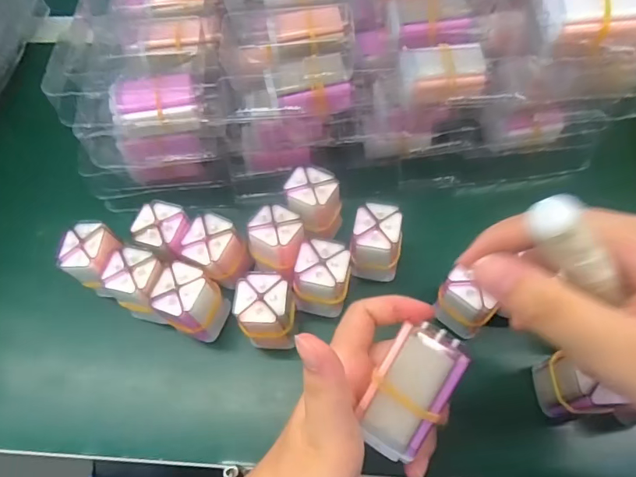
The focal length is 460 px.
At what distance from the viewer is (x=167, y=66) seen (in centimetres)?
34.8

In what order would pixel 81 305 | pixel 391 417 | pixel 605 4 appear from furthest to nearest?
pixel 81 305 → pixel 605 4 → pixel 391 417

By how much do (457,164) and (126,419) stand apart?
0.316m

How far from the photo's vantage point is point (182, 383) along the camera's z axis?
314mm

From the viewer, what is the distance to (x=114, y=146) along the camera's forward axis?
1.116 feet

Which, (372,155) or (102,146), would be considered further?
(372,155)

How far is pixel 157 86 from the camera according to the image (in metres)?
0.314

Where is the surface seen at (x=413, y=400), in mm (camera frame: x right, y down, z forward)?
(44, 74, 208)

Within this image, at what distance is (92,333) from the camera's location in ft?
1.125

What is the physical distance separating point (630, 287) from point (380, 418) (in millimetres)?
118

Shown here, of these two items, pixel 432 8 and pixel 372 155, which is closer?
pixel 432 8

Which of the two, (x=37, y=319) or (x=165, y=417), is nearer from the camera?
(x=165, y=417)

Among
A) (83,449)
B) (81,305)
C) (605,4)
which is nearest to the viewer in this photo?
(605,4)

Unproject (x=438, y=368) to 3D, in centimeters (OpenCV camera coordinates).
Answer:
(5.5, 5.9, 20.8)

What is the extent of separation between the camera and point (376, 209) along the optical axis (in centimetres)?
31.0

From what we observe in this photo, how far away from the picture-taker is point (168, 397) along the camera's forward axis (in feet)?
1.029

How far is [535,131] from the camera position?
1.180 ft

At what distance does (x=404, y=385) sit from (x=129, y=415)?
0.676 feet

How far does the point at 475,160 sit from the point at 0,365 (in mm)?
407

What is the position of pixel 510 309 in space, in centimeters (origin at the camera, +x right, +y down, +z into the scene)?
(7.1, 2.6, 16.9)

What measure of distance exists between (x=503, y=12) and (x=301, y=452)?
13.95 inches

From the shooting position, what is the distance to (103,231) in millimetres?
314

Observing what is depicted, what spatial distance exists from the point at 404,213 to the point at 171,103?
0.688 feet
